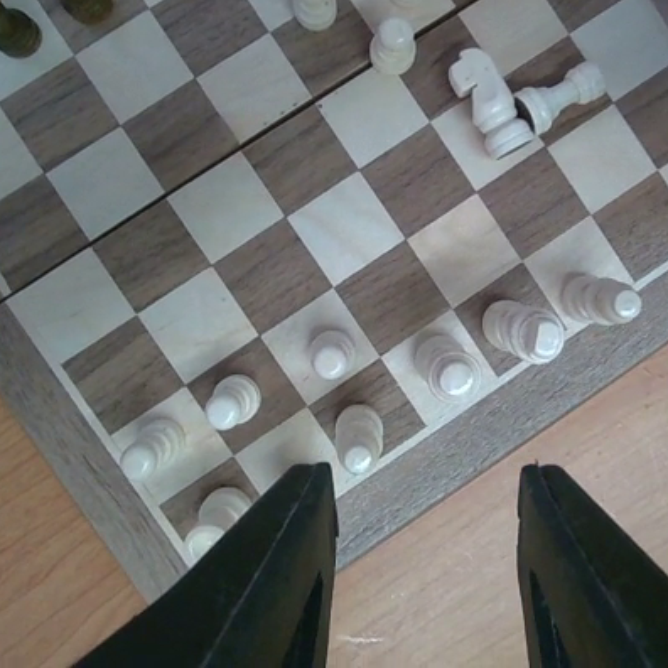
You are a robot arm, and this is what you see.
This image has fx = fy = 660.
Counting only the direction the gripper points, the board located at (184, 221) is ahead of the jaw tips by 0.14 meters.
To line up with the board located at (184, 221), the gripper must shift left.
